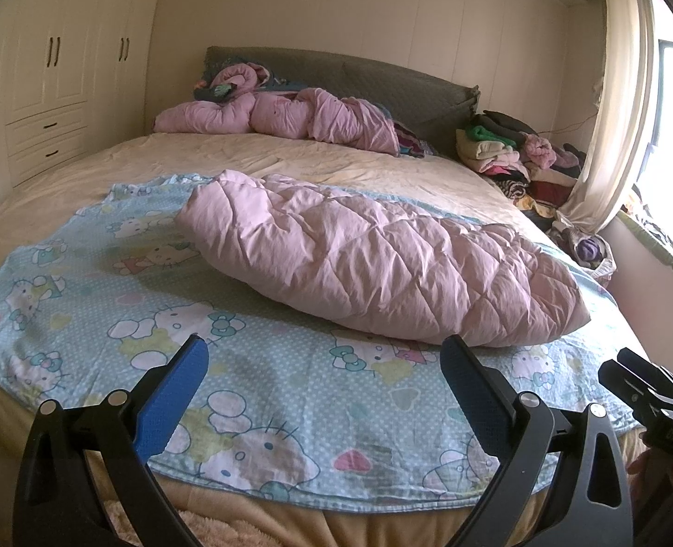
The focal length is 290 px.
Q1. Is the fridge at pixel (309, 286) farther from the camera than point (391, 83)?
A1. no fridge in view

